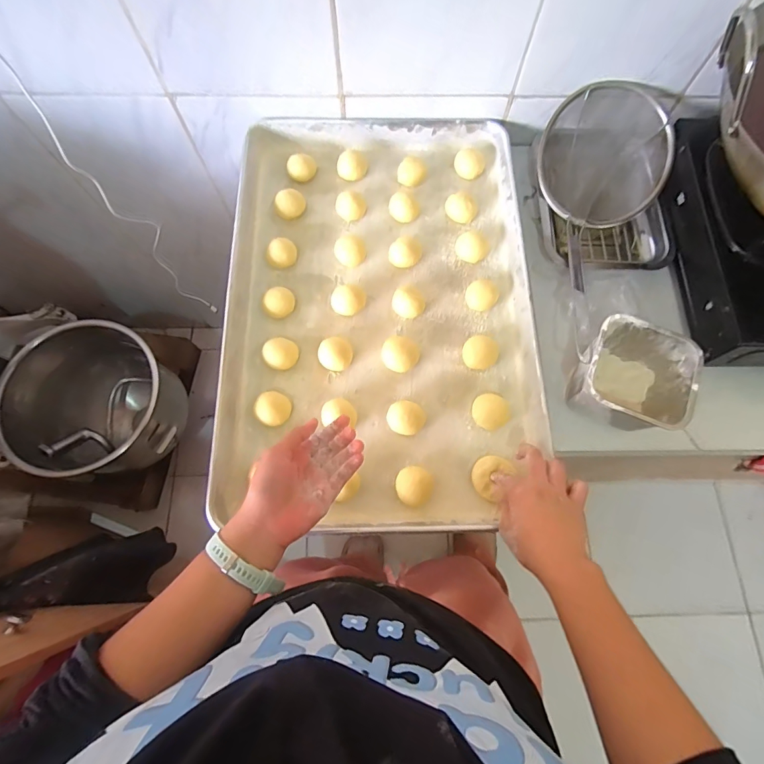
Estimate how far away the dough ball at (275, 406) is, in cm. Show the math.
Endpoints: (253, 408), (292, 408)
Real size ≈ 5.0 cm
Apparent size = 292 − 253 = 39 px
Focal length ≈ 410 px
Distance = focal length × real size / apparent size = 410 × 5.0 / 39 = 52.6 cm
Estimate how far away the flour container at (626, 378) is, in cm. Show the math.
Endpoints: (575, 358), (697, 391)
Real size ≈ 15.7 cm
Apparent size = √((697 − 575)² + (391 − 358)²) = 126 px
Distance = focal length × real size / apparent size = 410 × 15.7 / 126 = 51.1 cm
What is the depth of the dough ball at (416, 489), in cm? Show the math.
Endpoints: (414, 465), (414, 507)
Real size ≈ 5.1 cm
Apparent size = 507 − 465 = 42 px
Distance = focal length × real size / apparent size = 410 × 5.1 / 42 = 49.8 cm
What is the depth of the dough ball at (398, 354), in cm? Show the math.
Endpoints: (381, 355), (419, 355)
Real size ≈ 5.3 cm
Apparent size = 419 − 381 = 38 px
Distance = focal length × real size / apparent size = 410 × 5.3 / 38 = 57.2 cm
